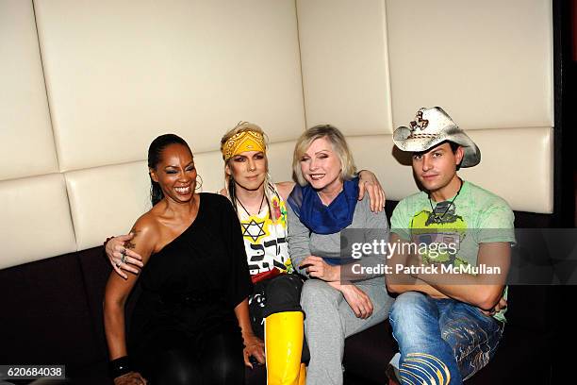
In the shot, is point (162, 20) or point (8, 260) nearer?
point (8, 260)

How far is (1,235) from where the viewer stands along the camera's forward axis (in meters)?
2.27

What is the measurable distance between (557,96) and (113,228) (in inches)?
87.7

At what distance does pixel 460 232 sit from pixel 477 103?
68 cm

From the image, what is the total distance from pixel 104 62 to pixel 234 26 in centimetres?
86

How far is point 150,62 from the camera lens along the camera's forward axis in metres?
2.70

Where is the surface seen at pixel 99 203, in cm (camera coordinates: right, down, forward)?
(-98, 6, 254)

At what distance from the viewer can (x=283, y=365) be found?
2.10m

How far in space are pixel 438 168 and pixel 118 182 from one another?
5.30ft

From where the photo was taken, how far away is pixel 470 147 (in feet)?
7.63

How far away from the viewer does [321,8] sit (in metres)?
3.17

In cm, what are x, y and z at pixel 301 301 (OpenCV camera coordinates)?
(6, 51, 231)

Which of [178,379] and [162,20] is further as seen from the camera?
[162,20]

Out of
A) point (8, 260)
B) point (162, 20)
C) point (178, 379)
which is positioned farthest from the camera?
point (162, 20)

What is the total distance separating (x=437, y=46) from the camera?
99.9 inches

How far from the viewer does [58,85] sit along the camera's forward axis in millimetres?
2434

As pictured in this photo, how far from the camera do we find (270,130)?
10.6ft

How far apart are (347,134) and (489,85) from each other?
1027mm

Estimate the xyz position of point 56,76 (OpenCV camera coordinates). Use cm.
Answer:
(-115, -57, 242)

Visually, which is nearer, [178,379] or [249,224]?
[178,379]

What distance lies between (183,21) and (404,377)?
2189mm

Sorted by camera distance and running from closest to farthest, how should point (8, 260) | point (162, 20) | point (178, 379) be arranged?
point (178, 379) → point (8, 260) → point (162, 20)

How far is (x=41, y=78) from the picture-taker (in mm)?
2400
